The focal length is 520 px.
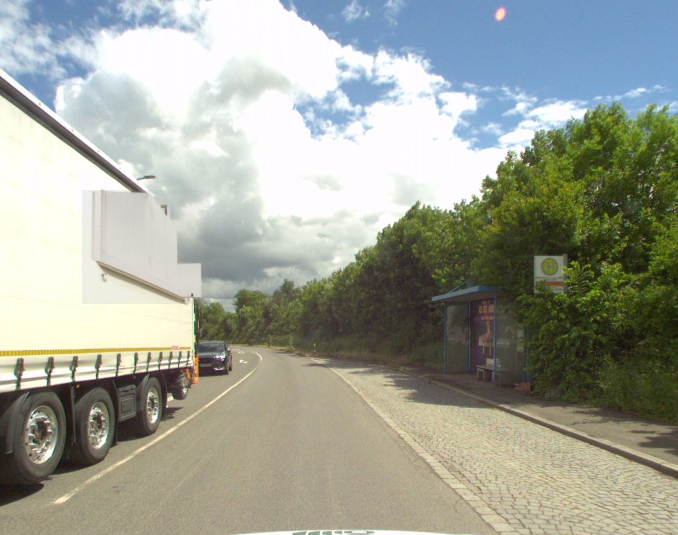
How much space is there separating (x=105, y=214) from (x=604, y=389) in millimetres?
10217

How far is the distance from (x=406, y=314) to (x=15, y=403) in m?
25.5

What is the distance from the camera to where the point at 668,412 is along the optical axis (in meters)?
9.07

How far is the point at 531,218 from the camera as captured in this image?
534 inches

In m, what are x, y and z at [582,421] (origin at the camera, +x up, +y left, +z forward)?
(-2.63, -4.18, 8.72)

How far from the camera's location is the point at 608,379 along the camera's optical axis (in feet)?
35.9

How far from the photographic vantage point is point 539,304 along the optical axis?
12481 mm

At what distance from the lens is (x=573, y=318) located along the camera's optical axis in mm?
12212

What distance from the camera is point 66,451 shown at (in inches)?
215

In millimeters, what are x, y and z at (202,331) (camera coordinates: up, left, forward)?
(-1531, 3289, 12212)

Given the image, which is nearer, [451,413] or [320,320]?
[451,413]

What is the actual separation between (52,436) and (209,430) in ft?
11.8

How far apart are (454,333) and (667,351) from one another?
9.62 m

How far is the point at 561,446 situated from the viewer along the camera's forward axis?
281 inches

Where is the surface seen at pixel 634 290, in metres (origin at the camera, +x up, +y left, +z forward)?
(-0.50, -5.92, 10.54)

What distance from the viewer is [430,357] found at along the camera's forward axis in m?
24.8

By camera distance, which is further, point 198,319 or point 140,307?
point 198,319

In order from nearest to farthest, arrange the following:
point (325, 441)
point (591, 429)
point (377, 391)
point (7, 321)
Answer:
point (7, 321)
point (325, 441)
point (591, 429)
point (377, 391)

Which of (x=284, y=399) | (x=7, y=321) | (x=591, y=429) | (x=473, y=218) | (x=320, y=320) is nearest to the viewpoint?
(x=7, y=321)

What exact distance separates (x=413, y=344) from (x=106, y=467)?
23667 mm

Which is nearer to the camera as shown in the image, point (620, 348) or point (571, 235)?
point (620, 348)

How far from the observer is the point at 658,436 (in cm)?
744

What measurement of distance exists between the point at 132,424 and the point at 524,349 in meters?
9.30
